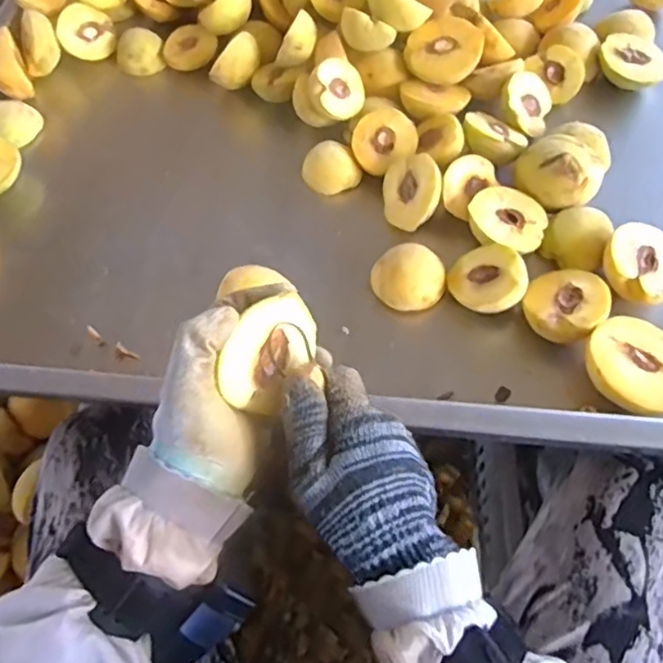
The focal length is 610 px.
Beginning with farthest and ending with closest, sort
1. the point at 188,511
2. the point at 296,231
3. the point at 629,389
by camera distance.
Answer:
the point at 296,231 → the point at 629,389 → the point at 188,511

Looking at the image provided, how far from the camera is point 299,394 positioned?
347 mm

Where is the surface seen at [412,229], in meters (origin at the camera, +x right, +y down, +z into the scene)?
(0.077, -0.098, 0.570)

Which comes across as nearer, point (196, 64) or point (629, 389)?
point (629, 389)

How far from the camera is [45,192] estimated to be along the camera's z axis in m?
0.65

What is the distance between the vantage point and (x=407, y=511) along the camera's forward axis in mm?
334

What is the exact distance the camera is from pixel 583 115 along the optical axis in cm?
67.0

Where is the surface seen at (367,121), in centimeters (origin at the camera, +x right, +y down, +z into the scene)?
(3.7, -21.7, 60.3)

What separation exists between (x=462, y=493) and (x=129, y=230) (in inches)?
21.06

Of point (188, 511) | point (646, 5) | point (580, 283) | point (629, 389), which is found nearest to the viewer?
point (188, 511)

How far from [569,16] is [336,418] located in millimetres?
591

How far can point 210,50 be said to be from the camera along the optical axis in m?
0.69

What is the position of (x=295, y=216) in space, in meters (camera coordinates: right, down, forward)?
(-0.037, -0.119, 0.614)

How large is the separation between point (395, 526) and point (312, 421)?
6.8 cm

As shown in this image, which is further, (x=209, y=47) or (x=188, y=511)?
(x=209, y=47)

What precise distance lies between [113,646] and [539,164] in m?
0.49

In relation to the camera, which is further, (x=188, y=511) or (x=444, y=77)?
(x=444, y=77)

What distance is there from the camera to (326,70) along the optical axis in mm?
593

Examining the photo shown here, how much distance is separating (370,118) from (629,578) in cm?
45.0

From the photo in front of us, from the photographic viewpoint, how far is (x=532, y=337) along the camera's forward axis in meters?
0.56

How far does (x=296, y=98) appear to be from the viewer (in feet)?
2.07

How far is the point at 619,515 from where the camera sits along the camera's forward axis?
45.3 centimetres

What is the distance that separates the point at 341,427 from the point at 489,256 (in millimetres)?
255
